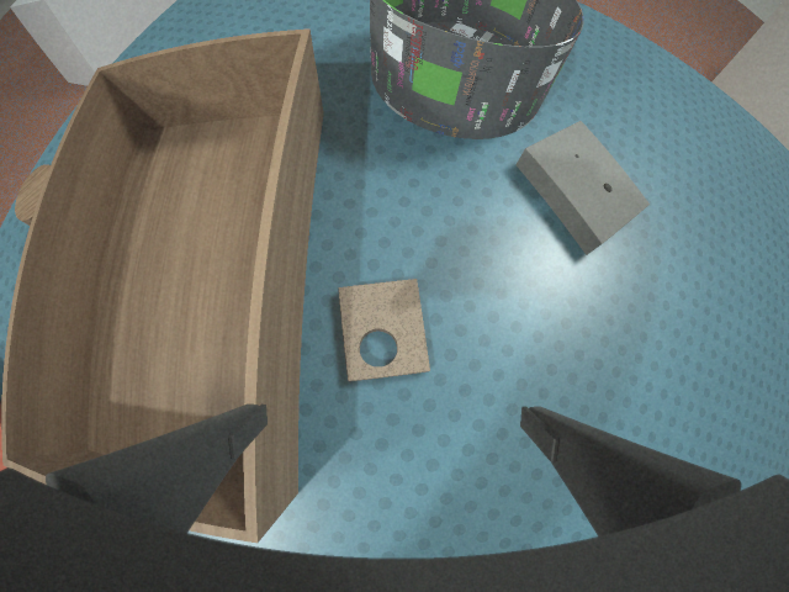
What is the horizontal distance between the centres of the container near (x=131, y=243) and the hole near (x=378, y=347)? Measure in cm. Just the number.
17.8
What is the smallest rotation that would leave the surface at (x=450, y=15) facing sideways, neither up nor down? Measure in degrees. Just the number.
2
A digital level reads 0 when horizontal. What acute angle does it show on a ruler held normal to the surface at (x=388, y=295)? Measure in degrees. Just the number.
90
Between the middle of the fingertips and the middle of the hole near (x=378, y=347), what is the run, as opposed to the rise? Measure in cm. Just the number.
4.4
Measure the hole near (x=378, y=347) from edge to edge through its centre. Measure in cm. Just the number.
2.9
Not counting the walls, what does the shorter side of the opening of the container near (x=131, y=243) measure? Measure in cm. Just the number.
20.1
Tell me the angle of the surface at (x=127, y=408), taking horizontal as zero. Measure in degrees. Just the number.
0
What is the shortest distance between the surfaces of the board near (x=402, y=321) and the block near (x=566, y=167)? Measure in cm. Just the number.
15.2
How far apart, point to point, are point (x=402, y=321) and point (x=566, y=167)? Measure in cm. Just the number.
20.7
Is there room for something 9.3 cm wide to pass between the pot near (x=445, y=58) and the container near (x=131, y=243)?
Nope
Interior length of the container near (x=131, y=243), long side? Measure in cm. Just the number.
33.6
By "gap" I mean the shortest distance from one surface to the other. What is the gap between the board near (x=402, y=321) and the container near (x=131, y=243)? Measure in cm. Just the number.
2.9
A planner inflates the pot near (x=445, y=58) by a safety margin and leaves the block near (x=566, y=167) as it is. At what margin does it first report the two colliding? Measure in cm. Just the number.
3.2
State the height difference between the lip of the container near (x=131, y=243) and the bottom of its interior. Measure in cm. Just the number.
10.2
